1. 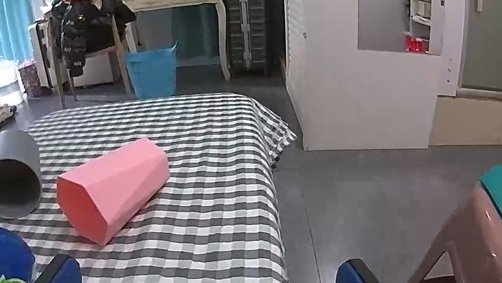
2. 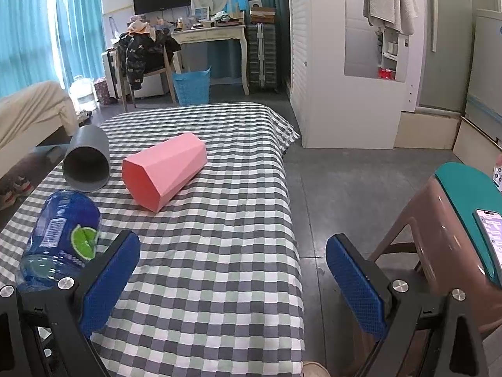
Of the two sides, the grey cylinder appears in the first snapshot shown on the left.
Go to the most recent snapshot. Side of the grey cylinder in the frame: left.
